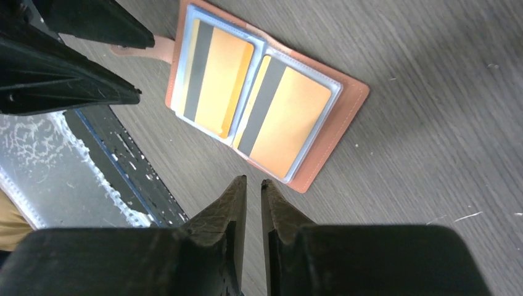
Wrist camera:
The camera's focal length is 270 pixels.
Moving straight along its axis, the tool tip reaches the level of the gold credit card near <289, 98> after 69 mm.
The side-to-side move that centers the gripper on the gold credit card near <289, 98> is 25 mm right.
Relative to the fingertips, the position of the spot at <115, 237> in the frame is lower.
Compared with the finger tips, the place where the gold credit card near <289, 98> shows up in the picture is higher.
